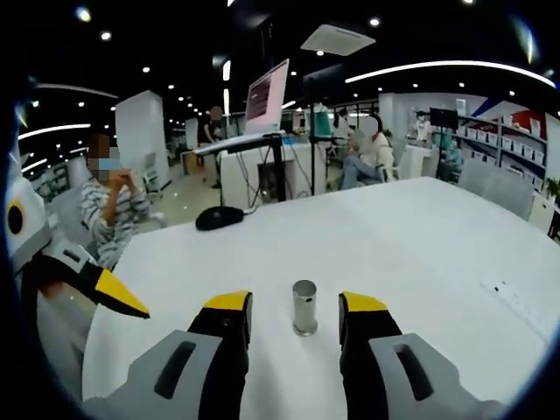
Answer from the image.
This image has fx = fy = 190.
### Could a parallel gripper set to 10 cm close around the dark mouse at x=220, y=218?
yes

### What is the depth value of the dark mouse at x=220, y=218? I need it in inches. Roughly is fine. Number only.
15

